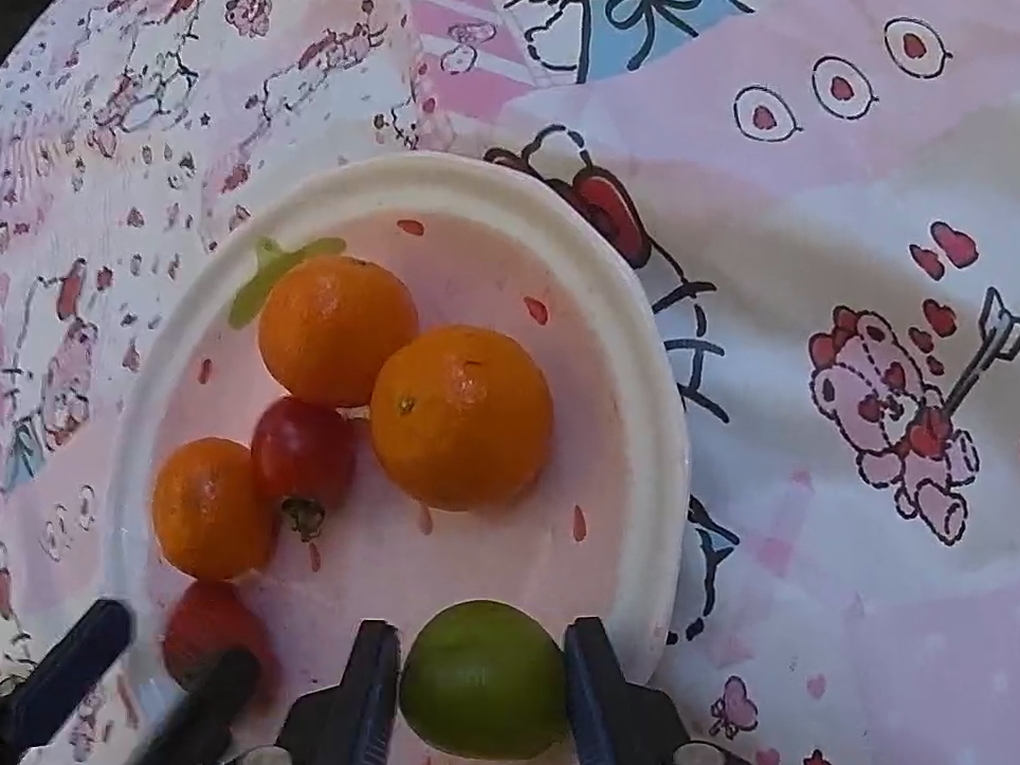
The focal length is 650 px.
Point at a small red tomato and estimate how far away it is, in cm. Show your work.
Position in the image: (301, 445)
Endpoints: (270, 500), (338, 412)
Size in pixels = √((338 - 270)² + (500 - 412)²) = 111 px
Actual size ≈ 3.1 cm
Depth = focal length × actual size / size in pixels = 650 × 3.1 / 111 = 18.2 cm
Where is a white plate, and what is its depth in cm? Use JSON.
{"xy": [483, 246], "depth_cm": 16.5}
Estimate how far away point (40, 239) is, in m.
0.315
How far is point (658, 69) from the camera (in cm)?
13.8
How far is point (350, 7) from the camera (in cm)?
21.6
